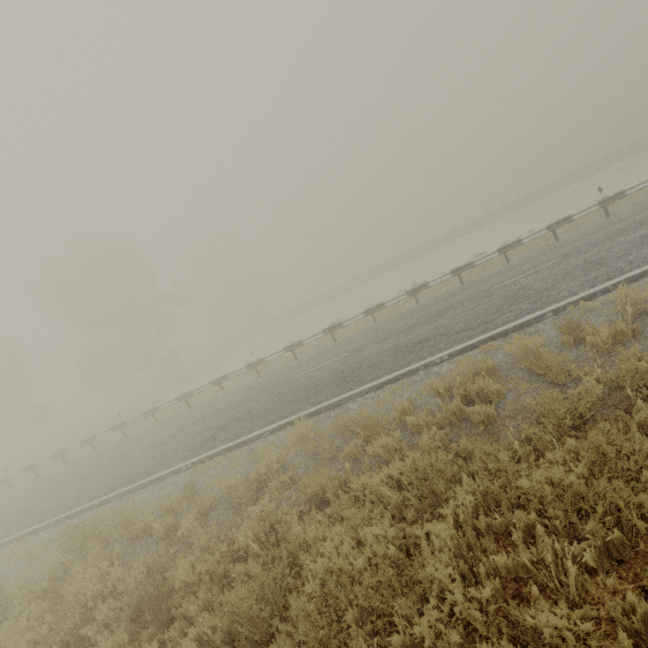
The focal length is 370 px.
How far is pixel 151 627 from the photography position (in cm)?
460

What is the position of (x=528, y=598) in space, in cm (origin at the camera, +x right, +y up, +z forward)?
(183, -247, 322)

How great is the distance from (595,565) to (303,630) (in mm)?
2755

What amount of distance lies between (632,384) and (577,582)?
10.4ft

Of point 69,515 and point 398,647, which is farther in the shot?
point 69,515

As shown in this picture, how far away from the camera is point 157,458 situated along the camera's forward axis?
1170cm

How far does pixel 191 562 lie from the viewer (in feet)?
17.3

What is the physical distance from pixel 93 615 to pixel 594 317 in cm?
1031

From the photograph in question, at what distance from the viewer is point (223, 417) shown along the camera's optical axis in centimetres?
1254

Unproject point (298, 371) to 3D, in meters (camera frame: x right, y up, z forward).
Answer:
(-1.00, -1.85, 13.90)

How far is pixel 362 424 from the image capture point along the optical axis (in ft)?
21.4

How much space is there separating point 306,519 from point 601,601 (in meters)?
3.78

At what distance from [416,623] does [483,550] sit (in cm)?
117

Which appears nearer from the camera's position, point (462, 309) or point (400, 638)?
point (400, 638)

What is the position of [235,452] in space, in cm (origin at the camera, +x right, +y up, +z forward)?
(-232, -339, 948)

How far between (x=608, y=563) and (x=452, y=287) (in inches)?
577

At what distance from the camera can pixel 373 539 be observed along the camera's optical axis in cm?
425

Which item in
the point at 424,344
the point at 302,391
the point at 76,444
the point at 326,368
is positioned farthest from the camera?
the point at 76,444

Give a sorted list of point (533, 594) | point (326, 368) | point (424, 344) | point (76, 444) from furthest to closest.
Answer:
point (76, 444) → point (326, 368) → point (424, 344) → point (533, 594)

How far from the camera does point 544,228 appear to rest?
49.3 feet

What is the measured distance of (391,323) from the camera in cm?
1451

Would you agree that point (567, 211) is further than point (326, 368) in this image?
Yes

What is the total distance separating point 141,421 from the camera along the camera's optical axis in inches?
815
